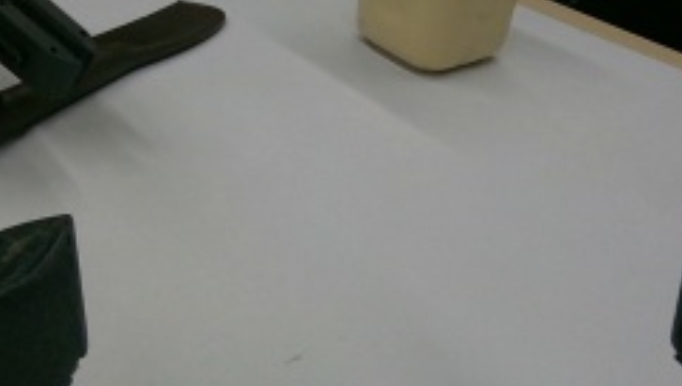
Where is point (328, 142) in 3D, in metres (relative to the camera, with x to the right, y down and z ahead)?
(-0.007, -0.026, 0.316)

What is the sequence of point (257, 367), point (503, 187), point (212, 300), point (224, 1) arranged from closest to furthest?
point (257, 367) < point (212, 300) < point (503, 187) < point (224, 1)

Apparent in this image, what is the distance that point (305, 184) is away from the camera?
0.284 metres

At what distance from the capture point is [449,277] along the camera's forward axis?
0.244 m

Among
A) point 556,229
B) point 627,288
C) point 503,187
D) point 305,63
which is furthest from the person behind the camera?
point 305,63

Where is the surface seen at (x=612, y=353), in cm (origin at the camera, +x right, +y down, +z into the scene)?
(9.8, 5.8, 22.1)

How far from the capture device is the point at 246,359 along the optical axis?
0.664 feet

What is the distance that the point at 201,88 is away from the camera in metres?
0.349

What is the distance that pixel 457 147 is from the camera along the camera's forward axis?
32.4 centimetres

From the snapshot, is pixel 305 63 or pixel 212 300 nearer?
pixel 212 300

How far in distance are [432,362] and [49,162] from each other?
19.3 centimetres

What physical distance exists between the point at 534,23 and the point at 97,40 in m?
0.327

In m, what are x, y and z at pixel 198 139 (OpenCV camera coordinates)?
(-0.071, -0.027, 0.305)

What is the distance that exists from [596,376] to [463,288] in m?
0.055

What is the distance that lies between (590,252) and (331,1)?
30.4cm

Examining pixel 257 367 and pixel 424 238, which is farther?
pixel 424 238

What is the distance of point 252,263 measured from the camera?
0.239 metres

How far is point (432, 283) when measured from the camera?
0.240m

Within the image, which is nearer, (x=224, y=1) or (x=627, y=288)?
(x=627, y=288)

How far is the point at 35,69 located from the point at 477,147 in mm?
215

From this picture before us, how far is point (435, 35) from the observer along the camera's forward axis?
373 millimetres

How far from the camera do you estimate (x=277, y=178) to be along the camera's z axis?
286 millimetres

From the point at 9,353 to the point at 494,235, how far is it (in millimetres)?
229
